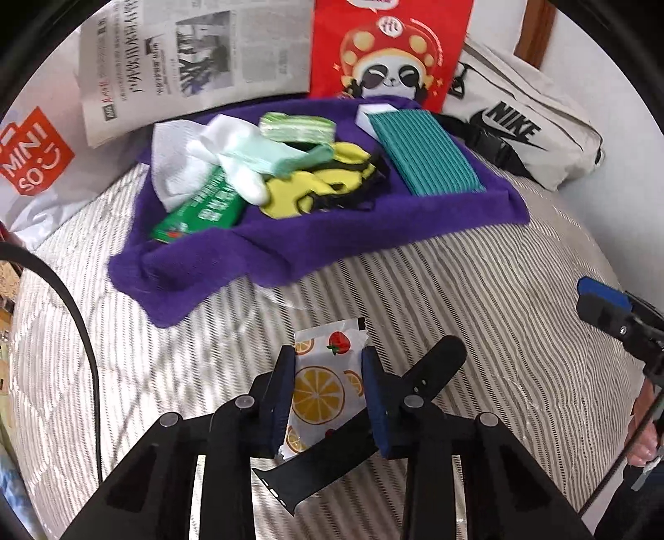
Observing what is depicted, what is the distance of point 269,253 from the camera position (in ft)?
0.471

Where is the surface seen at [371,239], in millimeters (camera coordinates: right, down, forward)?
(30, -34, 172)

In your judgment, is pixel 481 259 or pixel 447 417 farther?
pixel 481 259

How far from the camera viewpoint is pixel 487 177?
8.37 inches

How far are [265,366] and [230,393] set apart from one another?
2.6 cm

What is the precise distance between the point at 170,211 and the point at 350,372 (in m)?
0.179

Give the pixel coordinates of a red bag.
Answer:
[385, 50]

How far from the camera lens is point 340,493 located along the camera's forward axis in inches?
4.15

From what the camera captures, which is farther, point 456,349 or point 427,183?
point 427,183

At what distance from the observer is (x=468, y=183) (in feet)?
0.690

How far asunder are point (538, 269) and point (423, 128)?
0.191 m

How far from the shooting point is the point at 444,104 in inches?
11.97

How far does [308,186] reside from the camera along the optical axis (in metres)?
0.150

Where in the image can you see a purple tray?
[290, 249]

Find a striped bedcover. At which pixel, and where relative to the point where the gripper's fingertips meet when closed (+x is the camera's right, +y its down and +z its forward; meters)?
(477, 290), offset (0.119, -0.033, 0.048)

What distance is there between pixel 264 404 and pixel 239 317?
83 mm

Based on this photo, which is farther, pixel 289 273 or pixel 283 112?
pixel 283 112

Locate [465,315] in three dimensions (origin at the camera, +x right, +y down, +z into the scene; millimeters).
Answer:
(101, 19, 166)

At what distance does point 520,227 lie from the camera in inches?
9.04

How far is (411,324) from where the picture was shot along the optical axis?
0.523ft
